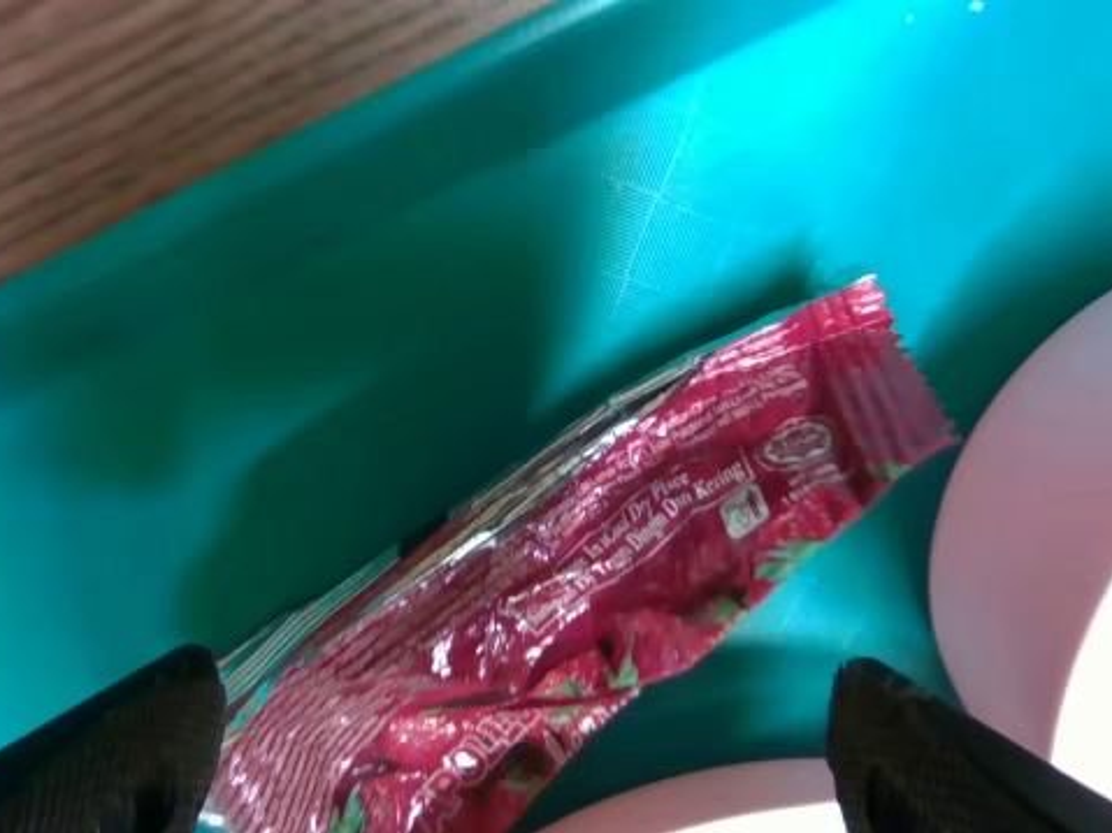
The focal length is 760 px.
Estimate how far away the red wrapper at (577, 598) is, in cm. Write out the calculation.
Physical span ≈ 3.7 cm
Edge pixels: (499, 482), (638, 690)
Apparent span = sqrt((638 - 499)^2 + (690 - 482)^2) = 250 px
Depth = focal length * physical span / apparent span = 760 * 3.7 / 250 = 11.2 cm
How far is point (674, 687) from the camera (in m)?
0.14
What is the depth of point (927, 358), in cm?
12.2
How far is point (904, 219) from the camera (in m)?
0.12
